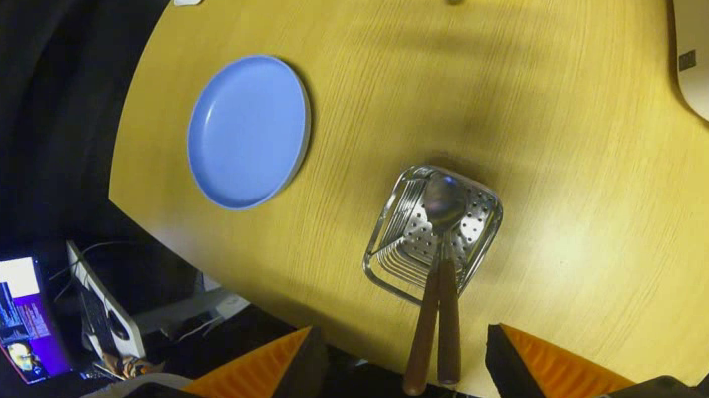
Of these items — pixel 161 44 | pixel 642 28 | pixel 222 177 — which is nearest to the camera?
pixel 642 28

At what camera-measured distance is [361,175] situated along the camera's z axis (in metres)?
0.328

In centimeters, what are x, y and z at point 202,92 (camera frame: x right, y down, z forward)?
(-21.2, -16.4, 38.9)

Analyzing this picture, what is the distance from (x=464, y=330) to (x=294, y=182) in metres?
0.257

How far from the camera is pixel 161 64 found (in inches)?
19.71

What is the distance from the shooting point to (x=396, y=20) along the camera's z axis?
311mm

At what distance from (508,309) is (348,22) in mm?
399

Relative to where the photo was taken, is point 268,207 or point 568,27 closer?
point 568,27

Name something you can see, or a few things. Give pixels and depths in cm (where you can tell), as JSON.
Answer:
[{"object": "wire cutlery holder", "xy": [434, 232]}, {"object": "spoon", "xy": [446, 277]}, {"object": "worktop", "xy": [591, 136], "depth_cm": 23.3}, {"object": "fork", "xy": [419, 337]}, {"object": "blue plate", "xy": [248, 133], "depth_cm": 38.9}]

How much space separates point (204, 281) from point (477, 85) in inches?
70.27

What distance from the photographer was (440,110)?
29.3 centimetres

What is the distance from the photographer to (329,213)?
348 mm

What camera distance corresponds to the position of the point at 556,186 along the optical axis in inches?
9.77

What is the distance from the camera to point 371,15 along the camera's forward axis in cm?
32.3

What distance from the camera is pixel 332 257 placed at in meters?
0.350

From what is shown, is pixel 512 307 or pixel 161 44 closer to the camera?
pixel 512 307

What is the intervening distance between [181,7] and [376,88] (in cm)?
55.6

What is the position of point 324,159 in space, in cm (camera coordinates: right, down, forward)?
(-3.3, -4.9, 34.7)
